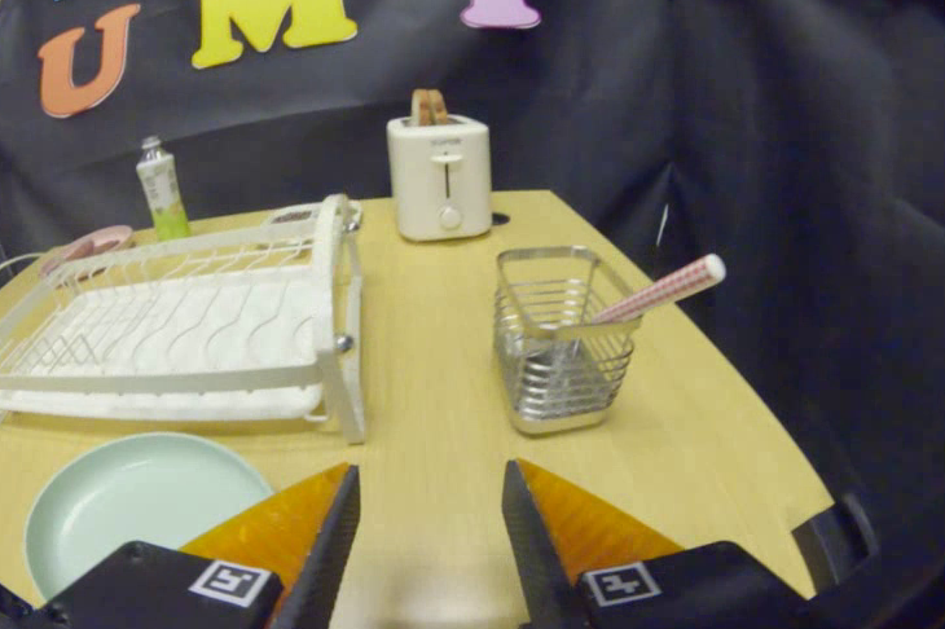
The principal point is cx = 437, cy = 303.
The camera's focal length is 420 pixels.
Prompt: Using the camera axes x right, y down, z forward, what are the x, y, z coordinates of the white toaster in millimeters?
Response: [3, -209, 458]

Prompt: Where in 3D space is the small bottle, relative to the camera? Use the camera axes x right, y down, z forward and give the answer in millimeters.
Response: [-422, -225, 495]

